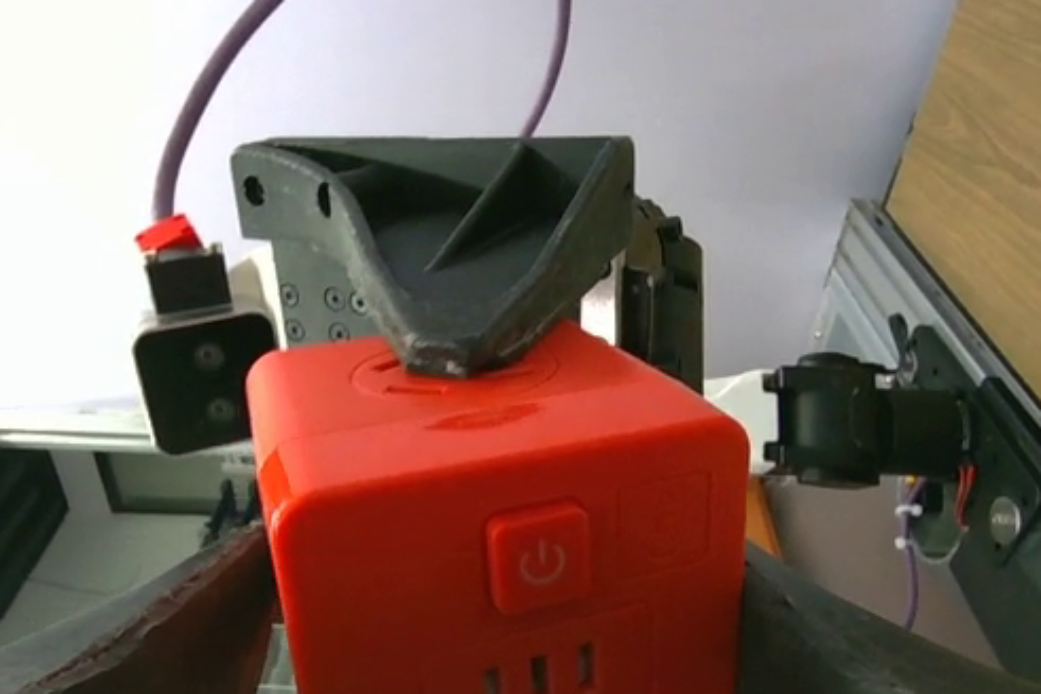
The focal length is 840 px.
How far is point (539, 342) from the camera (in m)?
0.136
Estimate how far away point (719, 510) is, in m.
0.107
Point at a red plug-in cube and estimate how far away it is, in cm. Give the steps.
Pixel: (512, 546)
Edge pixels: (287, 628), (742, 545)
Size in pixels = √((742 − 287)² + (628 − 545)²) = 463 px
Actual size ≈ 5.8 cm
Depth = focal length × actual size / size in pixels = 840 × 5.8 / 463 = 10.5 cm
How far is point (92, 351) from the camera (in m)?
0.861
